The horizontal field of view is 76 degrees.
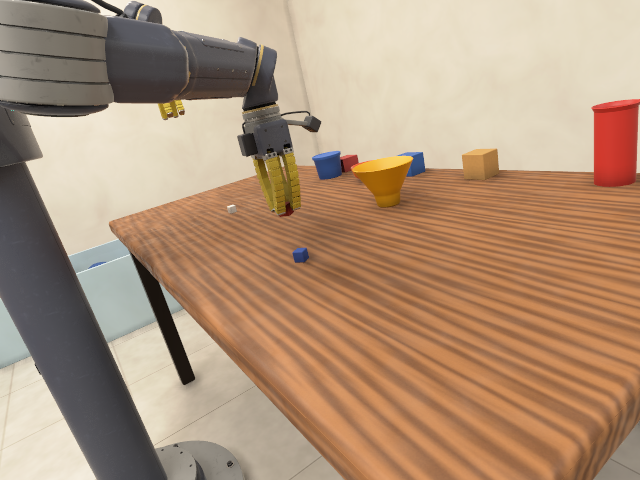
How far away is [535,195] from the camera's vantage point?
836mm

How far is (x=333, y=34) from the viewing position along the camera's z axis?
3475 mm

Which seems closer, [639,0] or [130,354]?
[639,0]

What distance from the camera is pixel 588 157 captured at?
7.189 feet

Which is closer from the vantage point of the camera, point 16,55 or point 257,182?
point 16,55

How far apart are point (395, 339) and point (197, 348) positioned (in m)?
1.838

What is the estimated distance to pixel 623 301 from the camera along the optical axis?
453mm

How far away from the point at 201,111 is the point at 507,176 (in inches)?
122.37

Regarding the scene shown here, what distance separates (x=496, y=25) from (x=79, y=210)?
3.137 meters

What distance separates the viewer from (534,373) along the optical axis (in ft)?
1.252

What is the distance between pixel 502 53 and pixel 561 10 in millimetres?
359

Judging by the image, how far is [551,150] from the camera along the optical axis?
2.337m

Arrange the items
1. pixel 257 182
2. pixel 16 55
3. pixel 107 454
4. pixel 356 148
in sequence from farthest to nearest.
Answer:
1. pixel 356 148
2. pixel 257 182
3. pixel 107 454
4. pixel 16 55

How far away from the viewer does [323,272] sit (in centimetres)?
70.4

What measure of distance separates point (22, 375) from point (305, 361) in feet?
8.090

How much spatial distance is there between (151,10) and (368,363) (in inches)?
40.13

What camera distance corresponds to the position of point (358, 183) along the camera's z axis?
129.4 cm

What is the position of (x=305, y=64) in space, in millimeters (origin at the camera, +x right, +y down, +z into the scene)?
(-139, -1678, 3946)

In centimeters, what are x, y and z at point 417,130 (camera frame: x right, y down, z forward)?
(73.1, -82.1, 309.5)

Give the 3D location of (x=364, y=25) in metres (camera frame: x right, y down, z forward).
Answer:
(0.340, -1.640, 3.154)

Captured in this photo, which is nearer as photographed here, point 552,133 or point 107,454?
point 107,454

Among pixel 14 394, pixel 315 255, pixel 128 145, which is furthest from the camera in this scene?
pixel 128 145

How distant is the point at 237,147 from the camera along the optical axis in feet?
12.450
